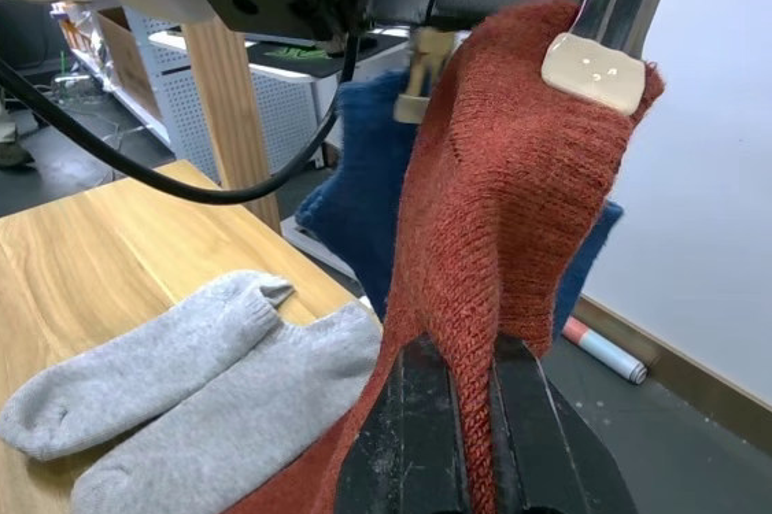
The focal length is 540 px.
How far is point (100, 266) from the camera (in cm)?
44.5
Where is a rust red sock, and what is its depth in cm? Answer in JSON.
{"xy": [514, 163], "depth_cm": 9.6}
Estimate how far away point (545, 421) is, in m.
0.069
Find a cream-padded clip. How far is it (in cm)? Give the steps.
Location: (582, 67)
Endpoints: (548, 54), (642, 90)
Size in pixels = sqrt((642 - 548)^2 + (90 - 54)^2) = 101 px
Physical size: about 2.0 cm
Depth = focal length * physical size / size in pixels = 540 * 2.0 / 101 = 10.7 cm
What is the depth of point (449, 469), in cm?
6.2
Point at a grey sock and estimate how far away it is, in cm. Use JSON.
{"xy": [88, 399], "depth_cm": 31.8}
